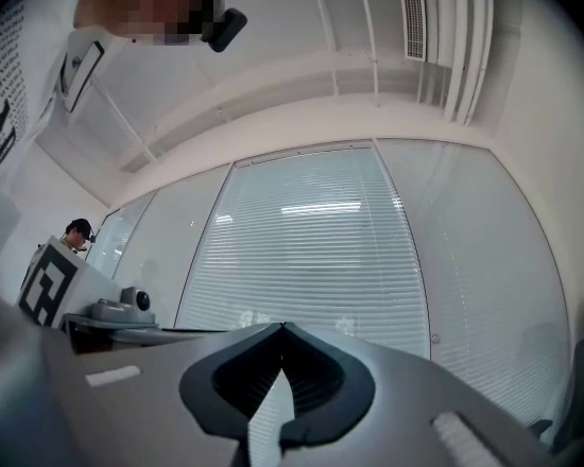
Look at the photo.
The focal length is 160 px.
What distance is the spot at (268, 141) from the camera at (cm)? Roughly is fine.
139
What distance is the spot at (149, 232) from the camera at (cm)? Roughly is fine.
115
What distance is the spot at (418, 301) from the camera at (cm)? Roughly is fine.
51
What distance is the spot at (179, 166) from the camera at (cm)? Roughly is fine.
172
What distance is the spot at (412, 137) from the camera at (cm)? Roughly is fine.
101
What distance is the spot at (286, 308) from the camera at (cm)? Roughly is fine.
61
